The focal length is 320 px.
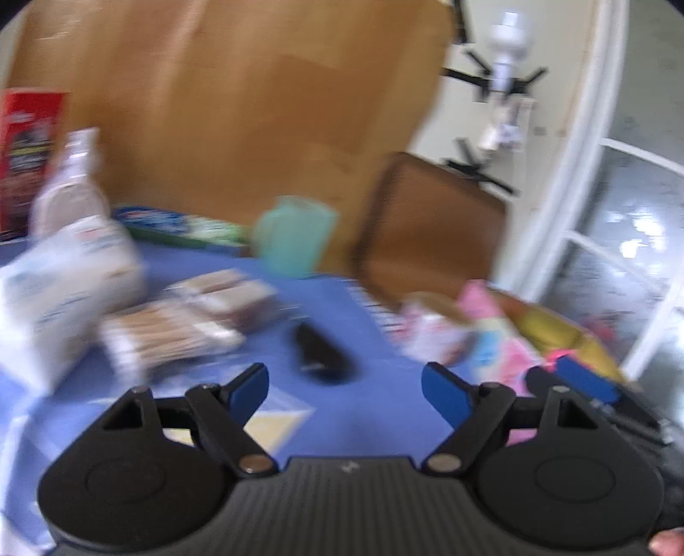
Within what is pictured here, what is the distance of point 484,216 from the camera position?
602 millimetres

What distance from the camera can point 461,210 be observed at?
0.57 metres

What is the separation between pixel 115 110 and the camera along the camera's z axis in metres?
0.32

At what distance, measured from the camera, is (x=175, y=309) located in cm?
22.5

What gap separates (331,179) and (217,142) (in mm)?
194

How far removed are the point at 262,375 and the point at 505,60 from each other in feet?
1.90

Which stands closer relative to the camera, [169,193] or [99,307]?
[99,307]

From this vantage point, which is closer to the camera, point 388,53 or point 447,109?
point 388,53

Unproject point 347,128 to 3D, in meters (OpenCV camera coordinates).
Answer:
(-0.004, -0.262, 0.457)

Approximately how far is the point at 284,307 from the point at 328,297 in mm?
81

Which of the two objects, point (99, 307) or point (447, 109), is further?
point (447, 109)

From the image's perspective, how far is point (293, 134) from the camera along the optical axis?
0.44 metres

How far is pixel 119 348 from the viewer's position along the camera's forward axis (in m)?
0.17

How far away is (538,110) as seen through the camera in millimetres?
551

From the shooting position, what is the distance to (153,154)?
376mm

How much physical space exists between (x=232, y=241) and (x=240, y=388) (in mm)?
346

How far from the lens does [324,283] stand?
1.453 feet

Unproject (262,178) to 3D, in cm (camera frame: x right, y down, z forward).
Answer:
(-13.5, -17.8, 45.8)

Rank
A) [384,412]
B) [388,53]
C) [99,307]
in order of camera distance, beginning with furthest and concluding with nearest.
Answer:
[388,53] > [384,412] > [99,307]

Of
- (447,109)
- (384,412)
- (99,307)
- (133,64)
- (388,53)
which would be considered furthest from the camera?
(447,109)

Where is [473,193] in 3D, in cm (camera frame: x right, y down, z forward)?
(24.3, -19.7, 57.1)

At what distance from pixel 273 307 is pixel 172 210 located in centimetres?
27.0
